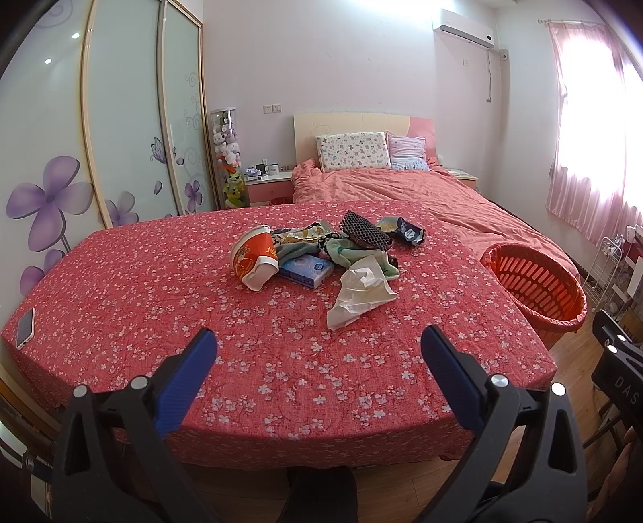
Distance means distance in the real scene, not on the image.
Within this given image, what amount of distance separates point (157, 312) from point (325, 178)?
5.619 feet

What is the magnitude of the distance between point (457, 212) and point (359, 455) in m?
1.435

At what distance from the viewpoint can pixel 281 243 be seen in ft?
1.422

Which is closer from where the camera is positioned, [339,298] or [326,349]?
[326,349]

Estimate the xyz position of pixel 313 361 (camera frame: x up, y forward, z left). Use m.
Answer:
(-0.104, 0.248, 0.007)

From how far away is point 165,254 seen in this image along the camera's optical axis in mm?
457

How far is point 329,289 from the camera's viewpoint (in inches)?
13.73

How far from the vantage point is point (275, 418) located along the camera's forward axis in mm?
191

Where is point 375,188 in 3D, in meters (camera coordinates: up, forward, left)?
(0.507, 1.604, -0.381)

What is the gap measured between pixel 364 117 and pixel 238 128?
122.6 centimetres

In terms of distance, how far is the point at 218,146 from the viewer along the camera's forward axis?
6.424 ft

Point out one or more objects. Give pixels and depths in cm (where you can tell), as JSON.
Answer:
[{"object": "blue tissue pack", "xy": [306, 270], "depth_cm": 36.1}, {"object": "red flowered cloth", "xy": [160, 289], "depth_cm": 35.5}, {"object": "dark snack bag", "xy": [408, 232], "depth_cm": 44.6}, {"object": "phone", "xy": [24, 328]}]

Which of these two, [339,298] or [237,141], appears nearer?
[339,298]

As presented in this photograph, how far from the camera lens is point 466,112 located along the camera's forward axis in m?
2.101

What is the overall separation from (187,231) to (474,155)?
3.148 meters

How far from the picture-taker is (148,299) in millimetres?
333

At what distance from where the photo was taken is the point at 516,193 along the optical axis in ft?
7.201
